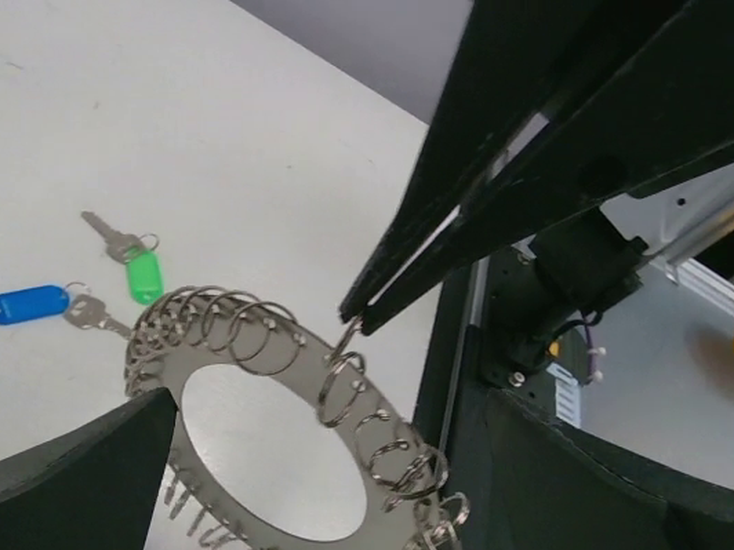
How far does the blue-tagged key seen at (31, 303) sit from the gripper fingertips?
267 mm
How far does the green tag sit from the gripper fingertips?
278 mm
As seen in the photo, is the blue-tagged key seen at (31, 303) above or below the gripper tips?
above
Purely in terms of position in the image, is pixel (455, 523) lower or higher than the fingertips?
lower
